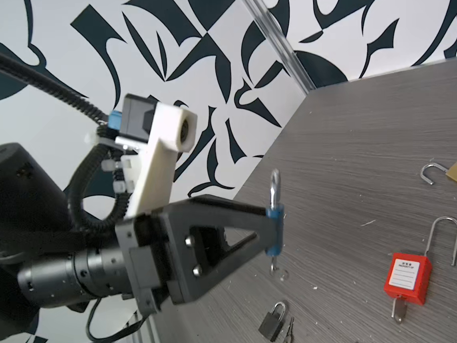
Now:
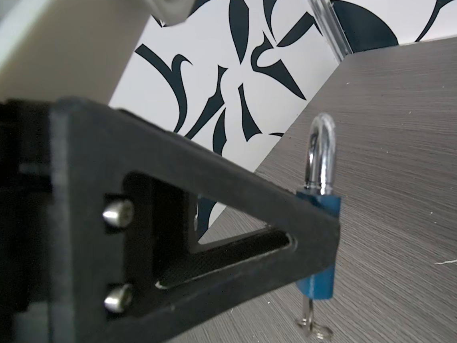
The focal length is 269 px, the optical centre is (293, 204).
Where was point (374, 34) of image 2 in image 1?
[330, 73]
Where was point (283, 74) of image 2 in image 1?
[261, 109]
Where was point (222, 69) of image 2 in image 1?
[211, 109]
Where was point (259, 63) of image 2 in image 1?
[241, 102]
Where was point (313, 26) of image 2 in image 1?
[282, 70]
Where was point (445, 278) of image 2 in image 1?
[365, 233]
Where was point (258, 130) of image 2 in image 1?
[243, 154]
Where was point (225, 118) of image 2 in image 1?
[216, 146]
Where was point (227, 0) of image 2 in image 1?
[213, 57]
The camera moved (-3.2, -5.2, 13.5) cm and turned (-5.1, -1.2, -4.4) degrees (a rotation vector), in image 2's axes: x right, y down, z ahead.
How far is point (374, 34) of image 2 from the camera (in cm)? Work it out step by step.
Same point in image 1: (330, 73)
Lens distortion: small, but non-square pixels can throw off triangulation
Estimated depth ~ 60.1 cm
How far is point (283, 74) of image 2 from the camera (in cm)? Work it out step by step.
Same point in image 1: (261, 109)
Lens distortion: small, but non-square pixels can throw off triangulation
Estimated depth ~ 64.5 cm
